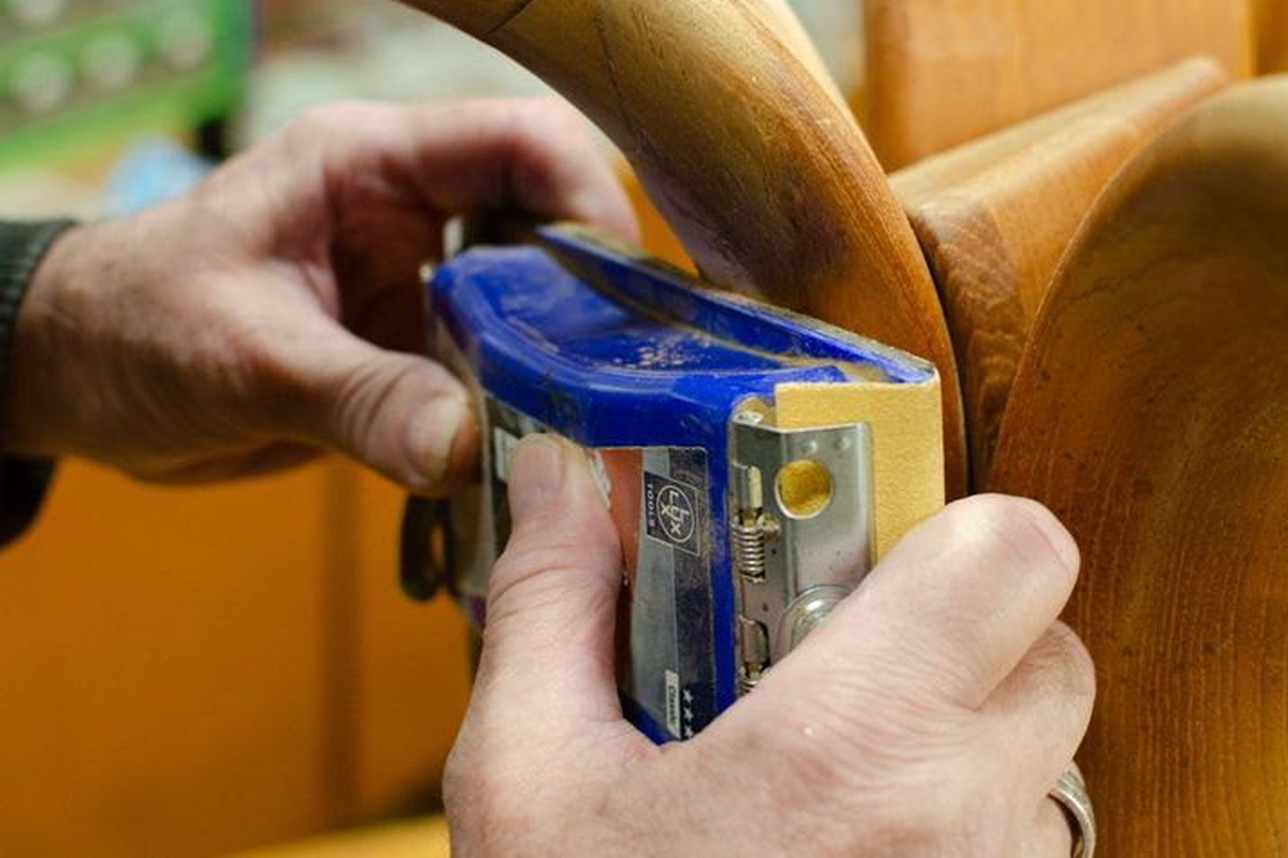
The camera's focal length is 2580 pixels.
[request] Range to the blue plastic tool body at (637,364)? No need to be exact. Tell me briefly.
[reply] Estimated at 58 cm.
[request] Please tell me the depth of the spot at (673,130) as seen from the camera. No need to be exact. Tell me briefly.
[reply] Around 57 cm.
[request] which of the spot at (191,252) and the spot at (930,531) does the camera see from farther away
Tell me briefly.
[reply] The spot at (191,252), I'd say.
[request] Please report the distance between the lens and the spot at (1263,556). No need to be exact. Answer in a sentence.
[reply] The camera is 56 cm from the spot at (1263,556).
